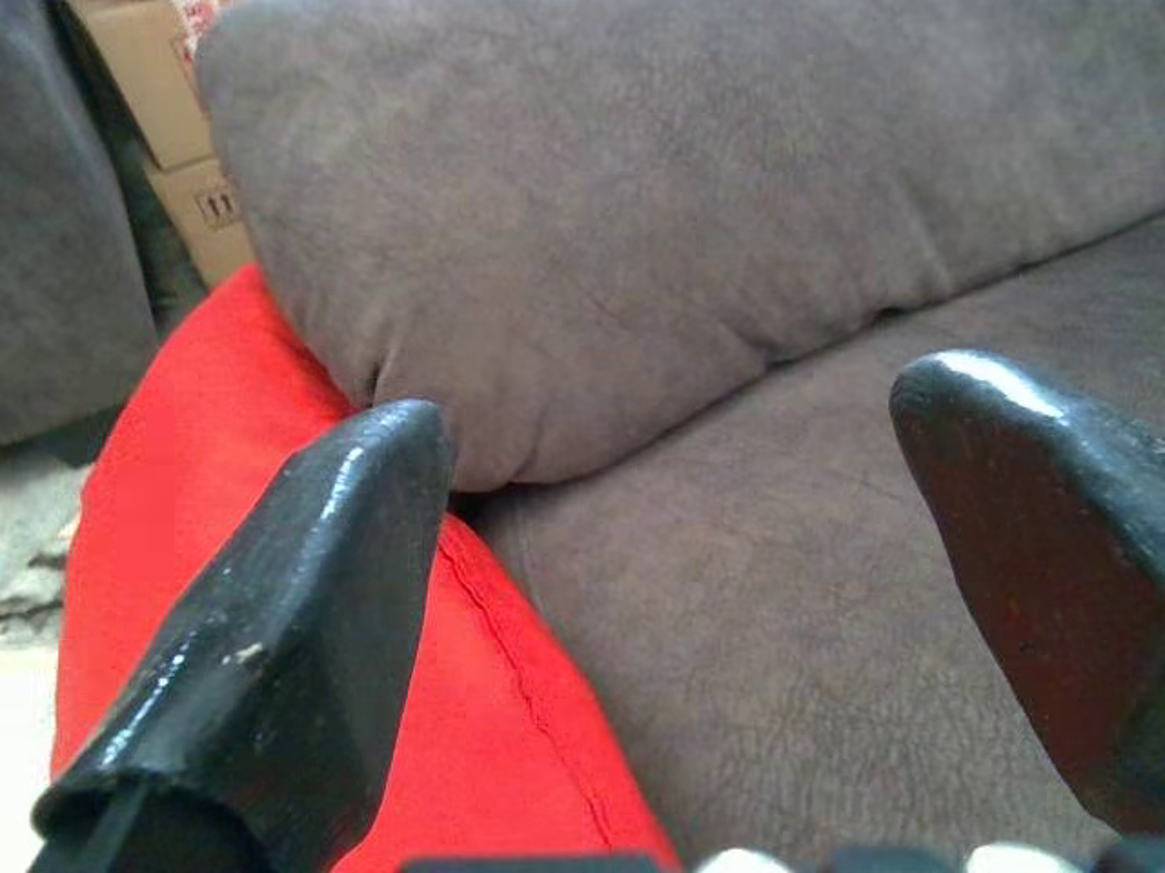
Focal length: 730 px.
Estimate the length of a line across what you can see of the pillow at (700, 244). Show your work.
Real size ≈ 36.0 cm
Opposite edges: (255, 244), (1078, 244)
Apparent size = 1078 - 255 = 823 px
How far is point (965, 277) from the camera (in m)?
0.32
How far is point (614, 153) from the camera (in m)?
0.26
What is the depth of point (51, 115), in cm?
67.5
